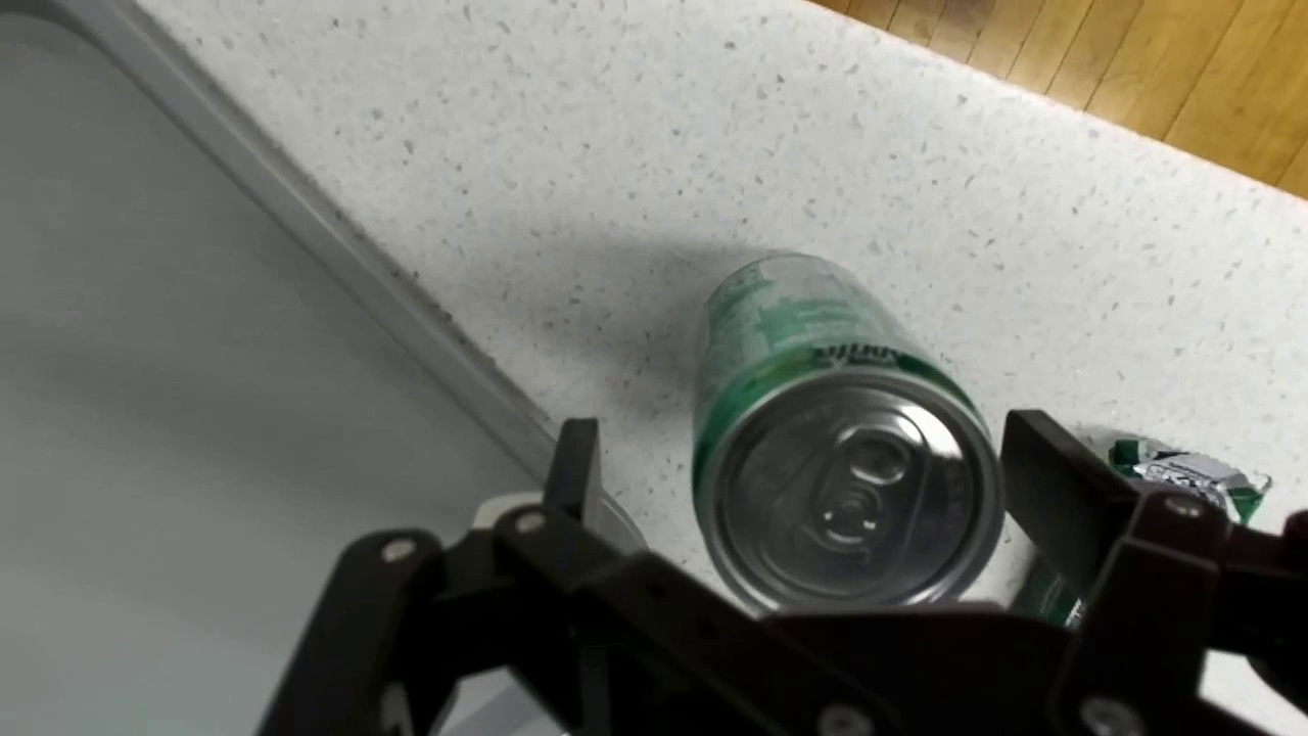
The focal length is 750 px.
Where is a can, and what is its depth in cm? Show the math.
Position in the image: (846, 489)
Endpoints: (695, 442), (979, 417)
Size in pixels = sqrt((979 - 695)**2 + (442 - 417)**2) = 285 px
Actual size ~ 4.9 cm
Distance from the camera = focal length * actual size / size in pixels = 750 * 4.9 / 285 = 12.9 cm
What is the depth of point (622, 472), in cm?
25.0
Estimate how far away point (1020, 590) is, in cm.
25.8
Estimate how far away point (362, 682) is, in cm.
8.0
